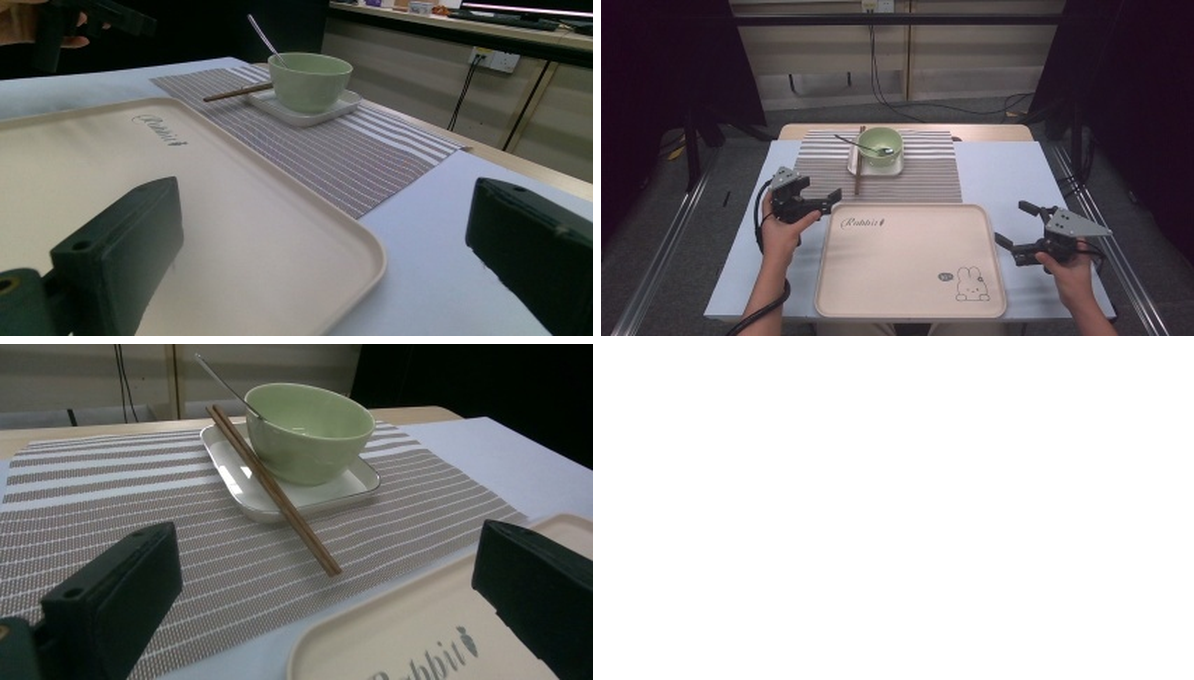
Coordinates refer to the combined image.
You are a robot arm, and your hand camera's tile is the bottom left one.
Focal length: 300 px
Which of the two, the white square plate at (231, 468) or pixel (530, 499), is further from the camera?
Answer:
It would be pixel (530, 499).
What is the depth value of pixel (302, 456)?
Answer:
Roughly 25.0 cm.
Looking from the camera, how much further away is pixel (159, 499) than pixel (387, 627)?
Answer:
Close to 5.8 cm.
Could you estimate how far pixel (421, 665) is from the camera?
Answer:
The depth is 17.7 cm.
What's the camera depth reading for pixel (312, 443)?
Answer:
23.7 cm or so.
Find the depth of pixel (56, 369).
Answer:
Depth: 101.2 cm.
